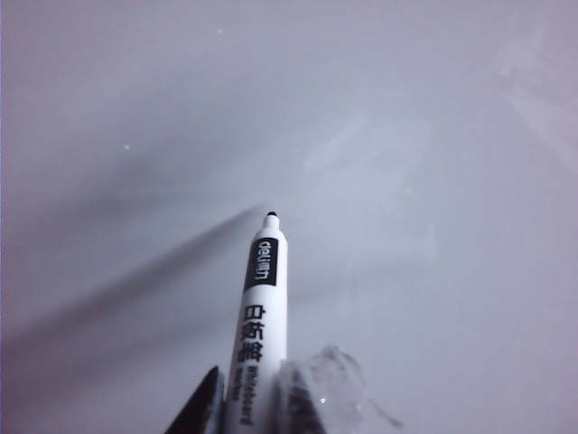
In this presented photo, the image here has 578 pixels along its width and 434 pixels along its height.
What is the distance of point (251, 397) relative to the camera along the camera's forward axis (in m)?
0.083

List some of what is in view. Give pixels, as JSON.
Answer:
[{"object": "marker pen", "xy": [259, 312]}]
